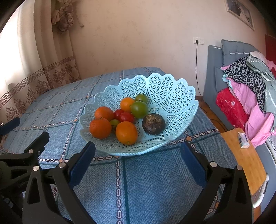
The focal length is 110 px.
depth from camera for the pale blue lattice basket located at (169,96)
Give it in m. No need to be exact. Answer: ~0.23 m.
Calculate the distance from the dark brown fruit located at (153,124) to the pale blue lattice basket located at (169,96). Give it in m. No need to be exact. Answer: ~0.09 m.
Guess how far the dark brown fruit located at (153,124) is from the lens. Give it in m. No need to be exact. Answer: ~0.17 m.
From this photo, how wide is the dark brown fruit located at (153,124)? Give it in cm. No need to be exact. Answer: ~4 cm.
